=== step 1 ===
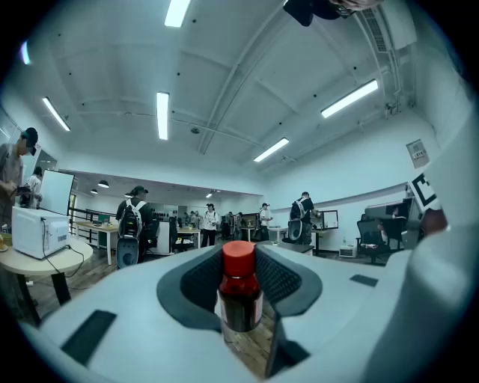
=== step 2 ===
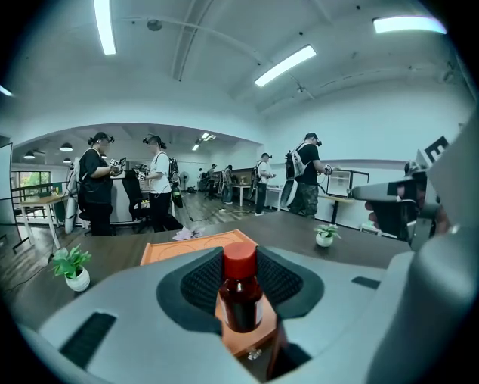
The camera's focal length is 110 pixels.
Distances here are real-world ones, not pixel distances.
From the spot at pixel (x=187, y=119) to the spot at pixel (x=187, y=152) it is 10.7 feet.
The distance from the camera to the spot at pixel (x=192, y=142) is 17.3 feet.
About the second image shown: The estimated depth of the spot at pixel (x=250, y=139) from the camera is 10.7 feet.
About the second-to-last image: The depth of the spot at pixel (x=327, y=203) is 9.1 feet.
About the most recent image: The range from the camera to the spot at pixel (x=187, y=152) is 17.0 feet.
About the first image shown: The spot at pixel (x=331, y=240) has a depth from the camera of 8.2 feet.
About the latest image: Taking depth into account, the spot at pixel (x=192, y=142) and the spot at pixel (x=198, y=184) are 7.0 feet apart.
